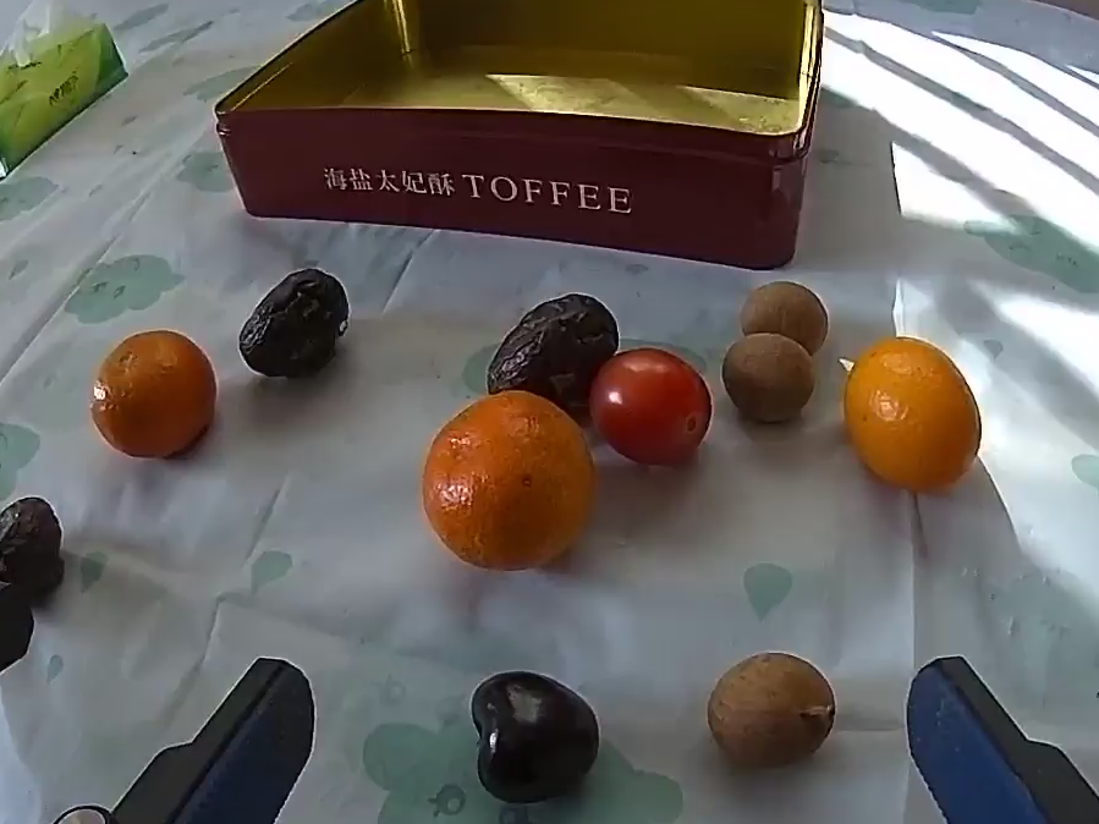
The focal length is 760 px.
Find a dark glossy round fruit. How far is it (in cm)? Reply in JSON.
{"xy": [539, 734], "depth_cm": 13.8}
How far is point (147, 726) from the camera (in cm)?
15.4
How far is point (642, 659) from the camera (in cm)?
16.7
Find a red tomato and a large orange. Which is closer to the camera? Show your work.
Red tomato: pixel (648, 397), depth ≈ 18.3 cm
Large orange: pixel (511, 474), depth ≈ 15.9 cm
Depths: 15.9 < 18.3
Closer to the camera: large orange
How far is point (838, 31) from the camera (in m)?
0.401
